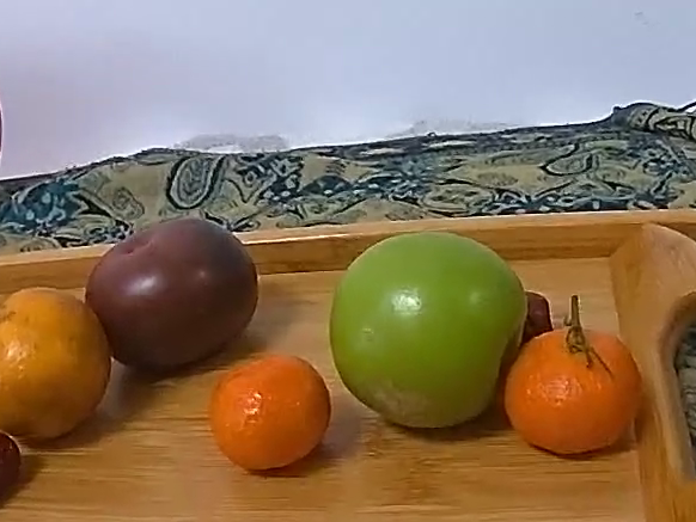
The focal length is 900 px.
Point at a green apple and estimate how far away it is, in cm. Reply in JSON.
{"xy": [429, 313], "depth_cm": 24.8}
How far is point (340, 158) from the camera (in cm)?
55.6
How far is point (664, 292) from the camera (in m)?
0.299
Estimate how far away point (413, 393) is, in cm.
25.2
